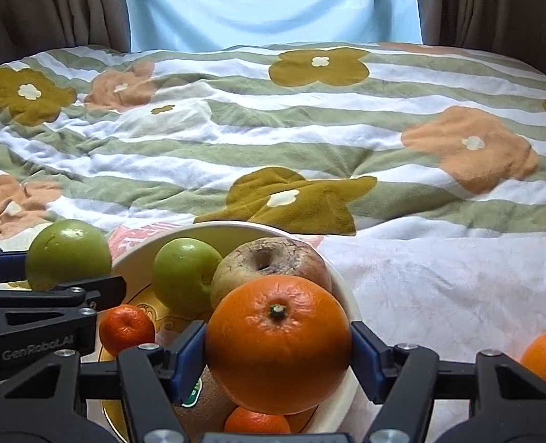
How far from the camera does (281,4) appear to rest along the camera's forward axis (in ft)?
4.154

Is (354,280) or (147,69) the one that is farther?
(147,69)

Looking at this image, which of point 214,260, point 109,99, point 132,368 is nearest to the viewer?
point 132,368

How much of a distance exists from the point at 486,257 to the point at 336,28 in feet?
4.202

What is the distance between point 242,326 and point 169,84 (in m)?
0.991

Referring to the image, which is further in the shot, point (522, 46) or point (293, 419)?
point (522, 46)

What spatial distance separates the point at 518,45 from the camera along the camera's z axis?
106.8 centimetres

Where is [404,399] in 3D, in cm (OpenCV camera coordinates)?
(2.6, 3.5, 6.8)

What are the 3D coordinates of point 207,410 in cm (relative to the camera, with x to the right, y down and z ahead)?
(-3.5, 10.0, 18.4)

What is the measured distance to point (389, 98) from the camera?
0.825m

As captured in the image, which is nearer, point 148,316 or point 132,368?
point 132,368

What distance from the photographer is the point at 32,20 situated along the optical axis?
1127 mm

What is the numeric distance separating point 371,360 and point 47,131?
1046mm

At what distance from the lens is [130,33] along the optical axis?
4.509 ft

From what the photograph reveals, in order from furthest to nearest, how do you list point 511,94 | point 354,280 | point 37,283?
point 511,94 → point 354,280 → point 37,283

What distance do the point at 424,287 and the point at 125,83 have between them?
1.062 metres

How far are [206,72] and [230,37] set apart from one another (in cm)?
50.2

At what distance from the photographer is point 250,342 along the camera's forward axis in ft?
0.370

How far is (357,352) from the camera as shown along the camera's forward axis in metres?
0.116

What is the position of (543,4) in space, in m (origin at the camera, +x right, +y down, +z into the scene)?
(0.944, -0.775, 0.932)

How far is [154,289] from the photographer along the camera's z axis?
0.250m

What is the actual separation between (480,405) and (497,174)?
68.2 centimetres

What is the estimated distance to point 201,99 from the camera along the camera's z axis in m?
0.893
